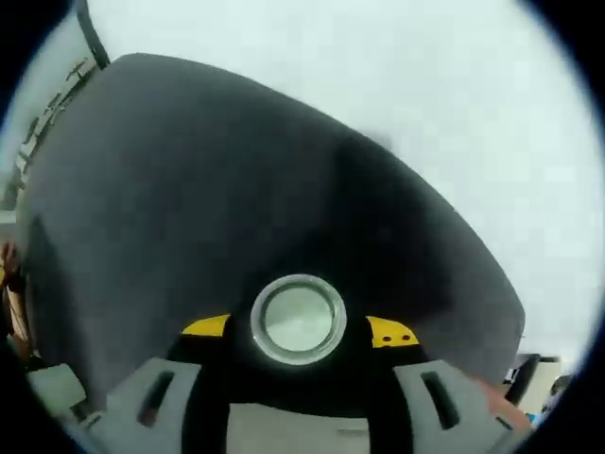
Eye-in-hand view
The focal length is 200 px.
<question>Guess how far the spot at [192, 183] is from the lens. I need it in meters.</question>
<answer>It's about 0.146 m away.</answer>
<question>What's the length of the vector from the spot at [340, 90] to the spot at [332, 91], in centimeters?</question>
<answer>I'd say 1.1 cm.</answer>
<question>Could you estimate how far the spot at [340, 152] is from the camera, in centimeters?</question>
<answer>Roughly 17.1 cm.</answer>
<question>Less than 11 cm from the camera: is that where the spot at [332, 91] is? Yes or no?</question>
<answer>No</answer>
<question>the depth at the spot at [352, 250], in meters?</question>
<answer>0.150 m or so.</answer>
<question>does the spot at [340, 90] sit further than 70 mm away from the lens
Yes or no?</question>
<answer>Yes</answer>
